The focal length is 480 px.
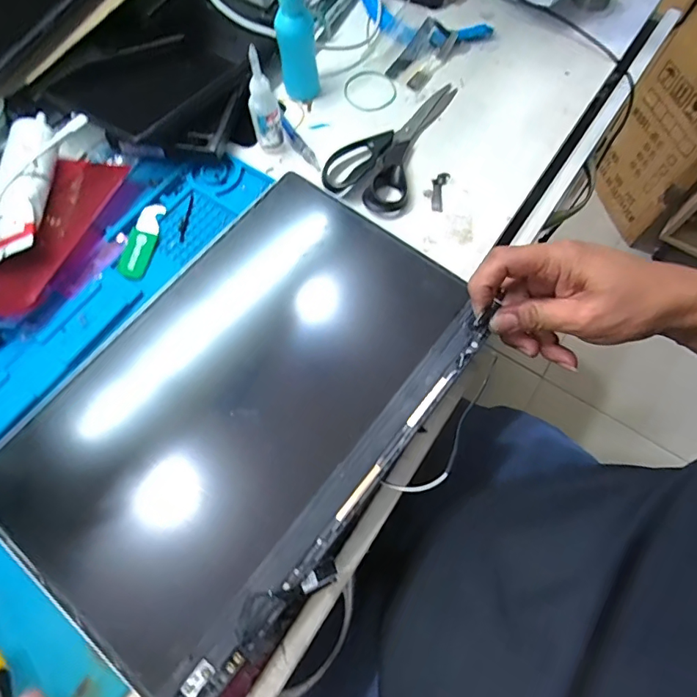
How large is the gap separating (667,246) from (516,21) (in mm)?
895

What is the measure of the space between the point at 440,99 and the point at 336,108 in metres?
0.11

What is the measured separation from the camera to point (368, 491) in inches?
12.74

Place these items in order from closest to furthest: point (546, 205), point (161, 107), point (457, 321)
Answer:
1. point (457, 321)
2. point (546, 205)
3. point (161, 107)

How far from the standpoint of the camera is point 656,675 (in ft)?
0.68

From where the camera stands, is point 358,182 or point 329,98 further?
point 329,98

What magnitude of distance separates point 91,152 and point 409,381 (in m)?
0.36

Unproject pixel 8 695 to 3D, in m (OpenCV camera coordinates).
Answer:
(-0.195, 0.199, 0.275)

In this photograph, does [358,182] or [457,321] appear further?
[358,182]

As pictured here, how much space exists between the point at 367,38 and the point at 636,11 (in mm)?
301

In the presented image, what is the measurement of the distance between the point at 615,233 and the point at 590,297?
115.3cm

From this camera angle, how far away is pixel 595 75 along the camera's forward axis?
0.49m

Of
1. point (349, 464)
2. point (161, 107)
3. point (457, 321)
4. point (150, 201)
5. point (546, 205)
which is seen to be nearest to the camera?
point (349, 464)

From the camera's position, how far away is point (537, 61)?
499mm

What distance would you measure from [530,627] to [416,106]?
45.4 centimetres

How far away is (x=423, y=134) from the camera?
46.9 cm

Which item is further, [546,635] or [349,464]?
[349,464]

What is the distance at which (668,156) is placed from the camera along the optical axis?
108.8 cm

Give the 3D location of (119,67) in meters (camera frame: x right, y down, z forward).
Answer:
(-0.256, -0.314, 0.536)

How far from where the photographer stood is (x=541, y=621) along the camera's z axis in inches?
10.27

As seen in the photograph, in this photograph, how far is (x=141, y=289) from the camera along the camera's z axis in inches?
15.59

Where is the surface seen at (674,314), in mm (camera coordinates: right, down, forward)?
(220, -23, 324)

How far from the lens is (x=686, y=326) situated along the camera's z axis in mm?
332
